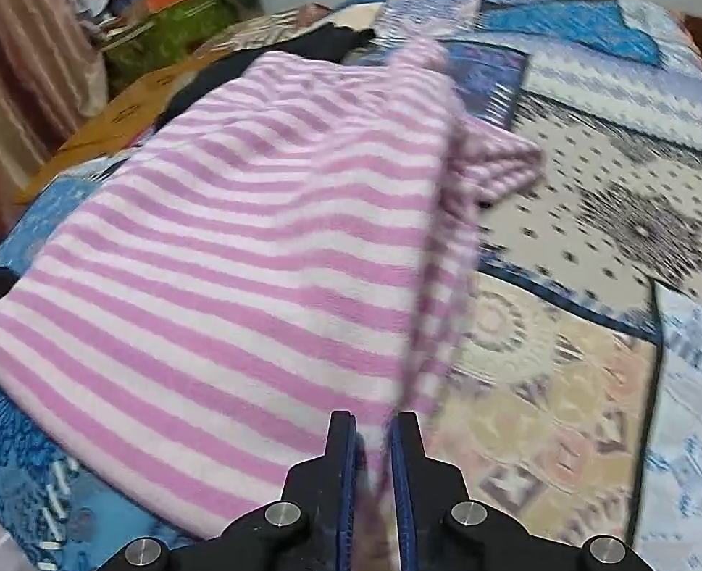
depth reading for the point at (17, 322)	0.158 m
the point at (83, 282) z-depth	0.169 m
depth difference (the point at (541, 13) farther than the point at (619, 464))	0.387 m
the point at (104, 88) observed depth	1.605 m
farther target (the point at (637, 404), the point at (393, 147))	the point at (393, 147)
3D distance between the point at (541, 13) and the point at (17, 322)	0.702 m
